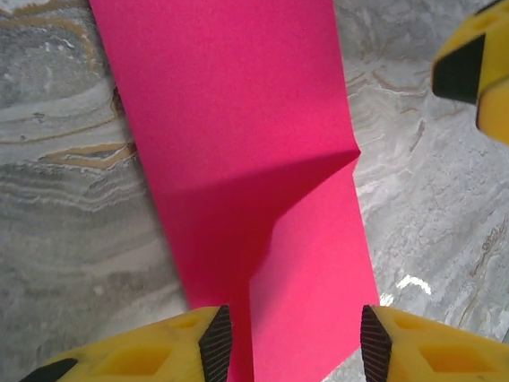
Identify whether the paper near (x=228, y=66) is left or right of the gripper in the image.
left
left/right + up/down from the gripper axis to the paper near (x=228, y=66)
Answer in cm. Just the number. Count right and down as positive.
(-2.5, -5.8)
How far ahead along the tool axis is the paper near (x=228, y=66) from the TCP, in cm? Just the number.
6.4
